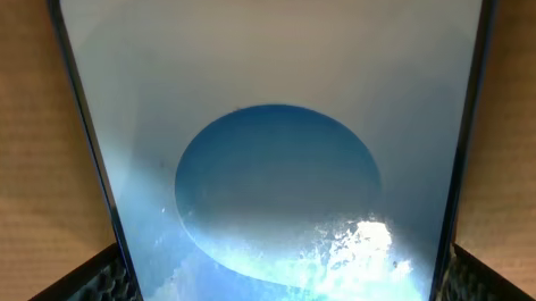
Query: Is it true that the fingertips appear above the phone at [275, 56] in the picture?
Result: No.
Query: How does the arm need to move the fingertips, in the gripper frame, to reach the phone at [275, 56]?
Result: From the current fingertip position, the phone is reached by moving 1 mm left, 56 mm up and 6 mm back.
